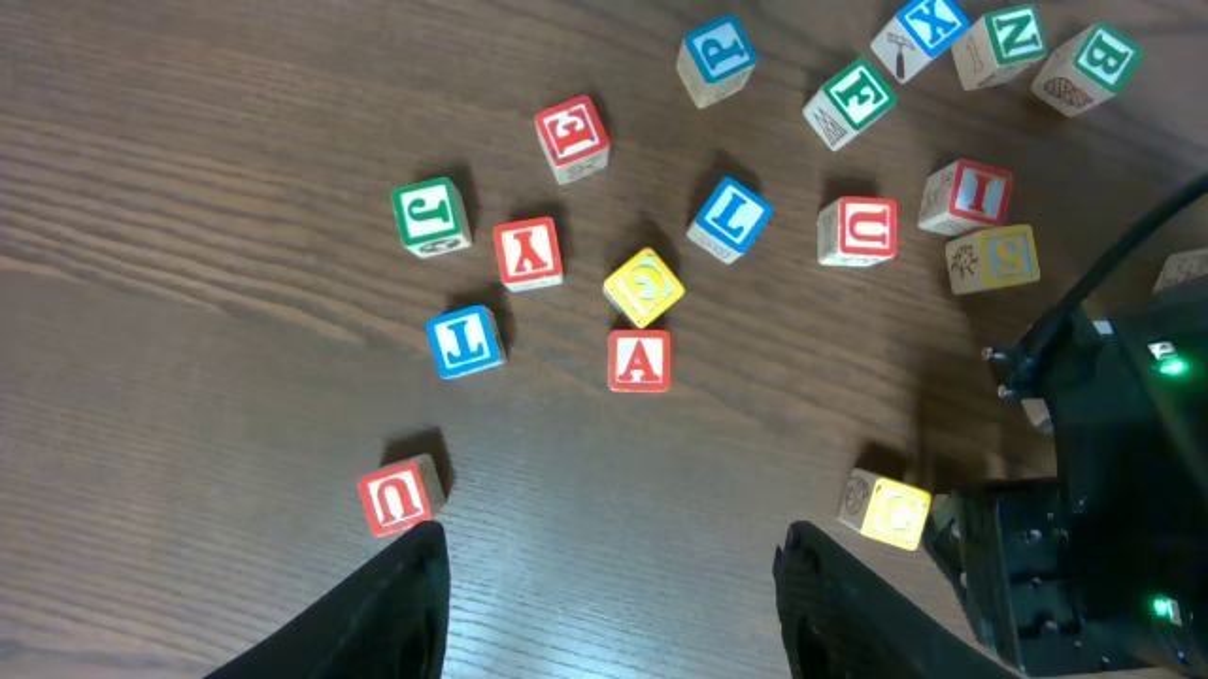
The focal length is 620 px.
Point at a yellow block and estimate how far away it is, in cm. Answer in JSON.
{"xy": [644, 289], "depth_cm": 30.6}
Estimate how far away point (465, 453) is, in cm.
32.8
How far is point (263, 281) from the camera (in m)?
0.328
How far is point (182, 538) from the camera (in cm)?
32.0
